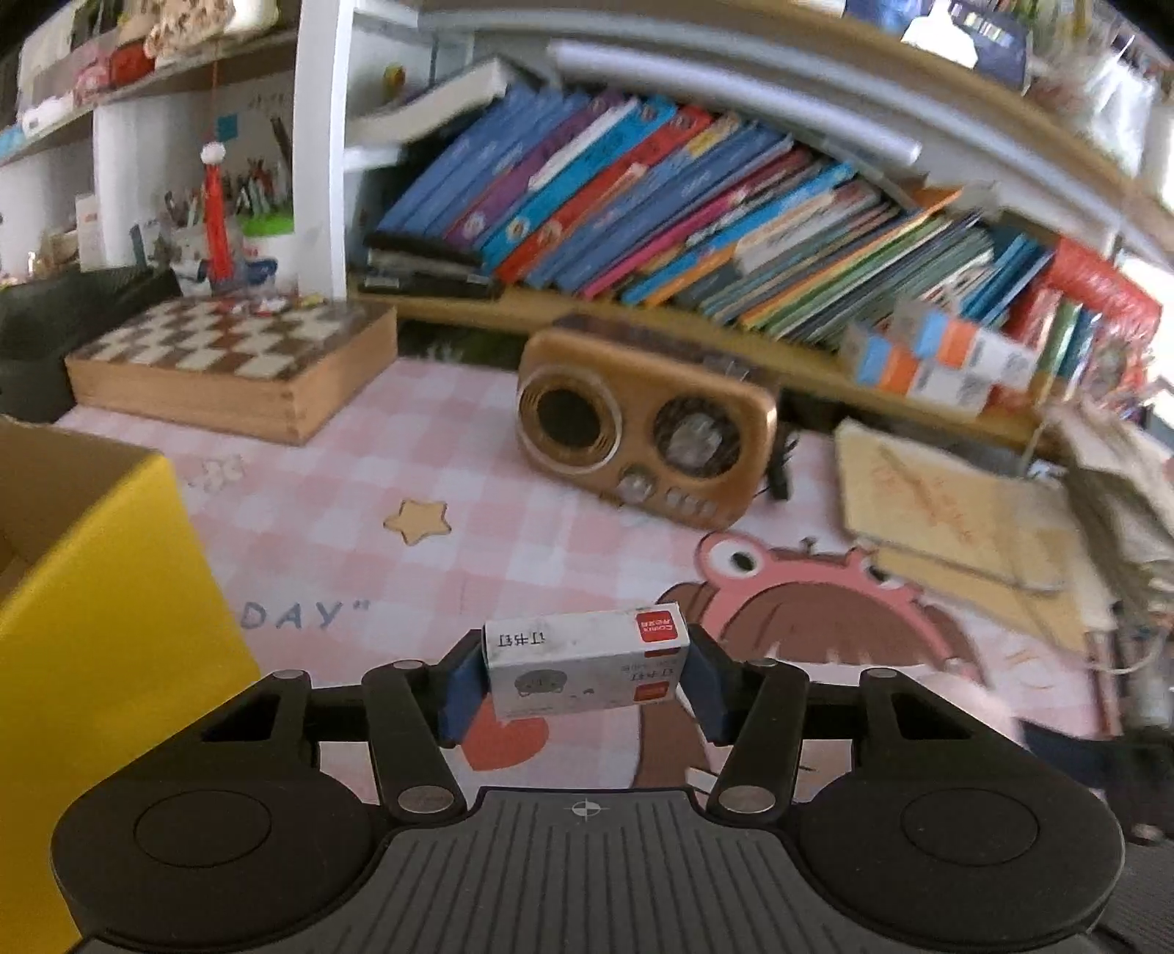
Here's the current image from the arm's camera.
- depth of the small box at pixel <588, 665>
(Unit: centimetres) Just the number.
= 12.0
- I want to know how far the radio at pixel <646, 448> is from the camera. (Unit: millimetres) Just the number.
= 278
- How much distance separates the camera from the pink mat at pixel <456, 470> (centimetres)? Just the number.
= 31.2
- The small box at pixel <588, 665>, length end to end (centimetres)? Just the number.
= 4.6
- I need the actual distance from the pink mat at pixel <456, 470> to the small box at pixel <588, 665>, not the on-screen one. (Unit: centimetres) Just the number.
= 21.4
